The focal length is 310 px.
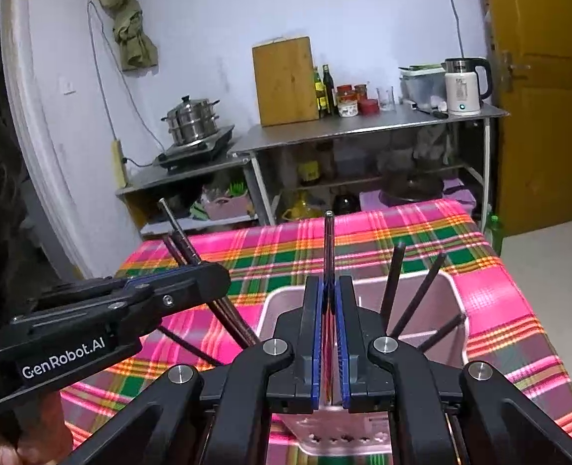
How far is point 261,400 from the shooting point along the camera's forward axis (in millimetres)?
65

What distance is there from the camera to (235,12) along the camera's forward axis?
1.30m

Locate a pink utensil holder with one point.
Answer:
(431, 299)

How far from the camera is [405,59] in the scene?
130.2 centimetres

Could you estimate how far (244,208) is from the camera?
1366 millimetres

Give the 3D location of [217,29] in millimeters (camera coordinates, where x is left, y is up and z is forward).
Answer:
(407, 1077, 1362)

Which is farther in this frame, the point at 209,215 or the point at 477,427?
the point at 209,215

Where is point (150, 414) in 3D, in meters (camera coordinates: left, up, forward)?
(0.034, -0.044, 0.059)

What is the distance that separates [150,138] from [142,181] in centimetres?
41.2

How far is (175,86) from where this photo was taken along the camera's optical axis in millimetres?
1550

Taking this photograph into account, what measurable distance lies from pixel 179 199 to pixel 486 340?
1497mm

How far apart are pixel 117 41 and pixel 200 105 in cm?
74.7

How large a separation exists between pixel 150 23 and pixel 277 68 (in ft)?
2.81

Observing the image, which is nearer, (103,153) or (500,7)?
(500,7)

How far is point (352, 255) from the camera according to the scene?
499 millimetres

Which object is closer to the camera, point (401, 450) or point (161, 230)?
point (401, 450)

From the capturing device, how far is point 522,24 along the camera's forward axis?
2.582ft

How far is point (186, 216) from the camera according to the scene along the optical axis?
1.50 metres
